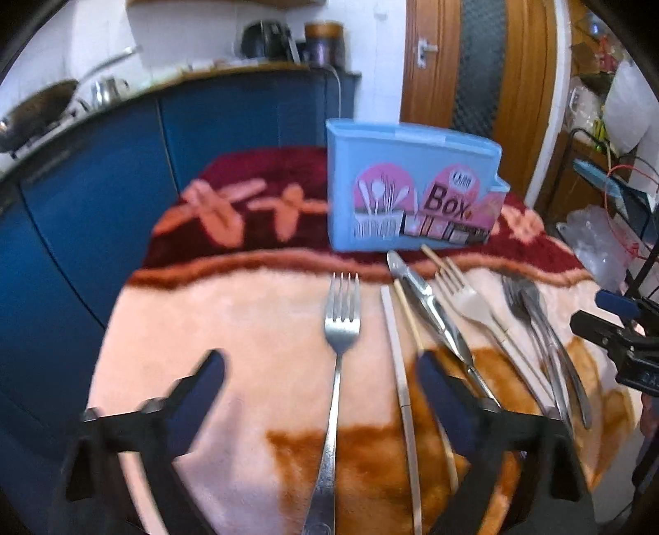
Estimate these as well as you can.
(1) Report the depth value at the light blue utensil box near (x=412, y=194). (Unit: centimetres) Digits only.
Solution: 19.0
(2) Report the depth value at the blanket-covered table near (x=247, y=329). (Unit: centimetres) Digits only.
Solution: 16.6
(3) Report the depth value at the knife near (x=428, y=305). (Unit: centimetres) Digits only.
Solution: 17.6
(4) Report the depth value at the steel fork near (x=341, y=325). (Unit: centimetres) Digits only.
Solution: 16.9
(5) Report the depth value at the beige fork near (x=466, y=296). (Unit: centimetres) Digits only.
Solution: 18.1
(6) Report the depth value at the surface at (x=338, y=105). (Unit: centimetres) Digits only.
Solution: 110.1
